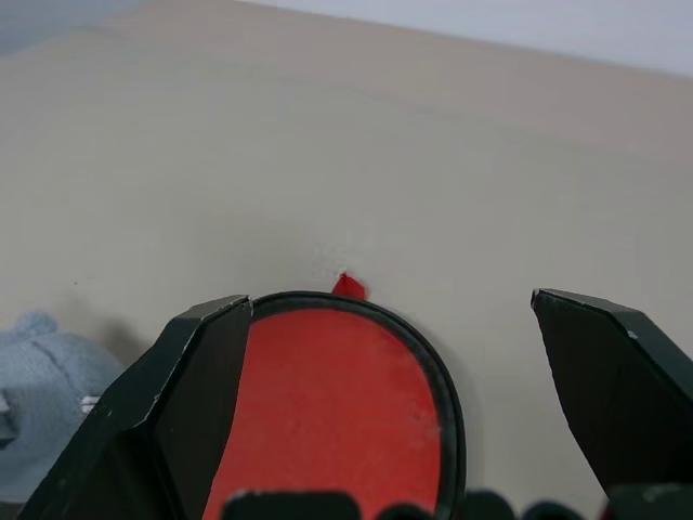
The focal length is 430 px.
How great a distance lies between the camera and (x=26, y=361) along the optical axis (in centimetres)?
19.7

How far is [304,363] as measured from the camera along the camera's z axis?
24.7 centimetres

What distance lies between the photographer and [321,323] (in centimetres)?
26.3

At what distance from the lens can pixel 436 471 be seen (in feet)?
0.674

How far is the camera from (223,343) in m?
0.083

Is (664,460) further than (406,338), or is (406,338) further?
(406,338)

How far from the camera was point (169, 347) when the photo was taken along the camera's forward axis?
0.069 metres

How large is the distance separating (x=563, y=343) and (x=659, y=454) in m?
0.029

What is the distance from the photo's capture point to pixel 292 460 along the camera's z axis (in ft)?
0.702

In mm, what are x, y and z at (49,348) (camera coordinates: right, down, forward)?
(-140, 43, 203)

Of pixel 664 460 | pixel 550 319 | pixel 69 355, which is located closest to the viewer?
pixel 664 460

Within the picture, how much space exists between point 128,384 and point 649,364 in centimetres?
7.9

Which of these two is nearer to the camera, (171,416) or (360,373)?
(171,416)

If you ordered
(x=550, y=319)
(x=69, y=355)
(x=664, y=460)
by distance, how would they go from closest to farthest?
(x=664, y=460), (x=550, y=319), (x=69, y=355)

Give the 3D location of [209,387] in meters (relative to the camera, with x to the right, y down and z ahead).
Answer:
(-0.023, 0.022, 0.074)

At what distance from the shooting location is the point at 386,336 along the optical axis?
25.3 cm

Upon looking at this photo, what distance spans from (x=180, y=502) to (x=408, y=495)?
0.544 feet

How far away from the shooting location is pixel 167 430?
61 millimetres

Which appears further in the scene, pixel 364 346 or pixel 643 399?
pixel 364 346

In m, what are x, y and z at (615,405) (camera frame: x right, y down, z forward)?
(0.047, 0.025, 0.072)

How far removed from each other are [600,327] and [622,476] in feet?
0.080

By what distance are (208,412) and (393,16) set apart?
706mm

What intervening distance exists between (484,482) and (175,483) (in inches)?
7.75
